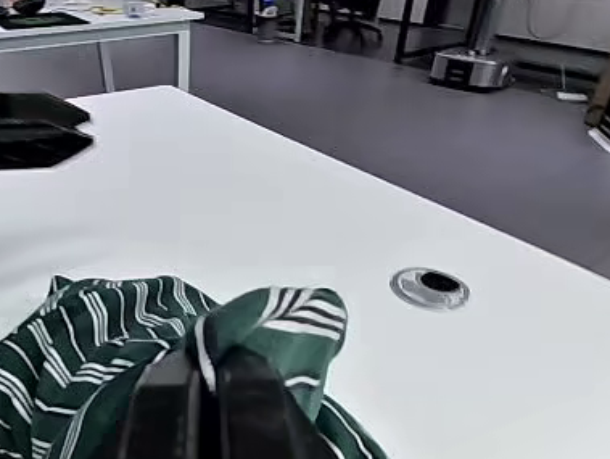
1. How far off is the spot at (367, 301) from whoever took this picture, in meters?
0.381
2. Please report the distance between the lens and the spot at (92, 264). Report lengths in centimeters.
38.5
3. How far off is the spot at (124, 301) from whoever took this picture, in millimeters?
300
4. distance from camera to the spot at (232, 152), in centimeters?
62.0
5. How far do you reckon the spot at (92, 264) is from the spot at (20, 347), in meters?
0.136
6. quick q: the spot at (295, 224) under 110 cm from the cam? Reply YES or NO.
YES.
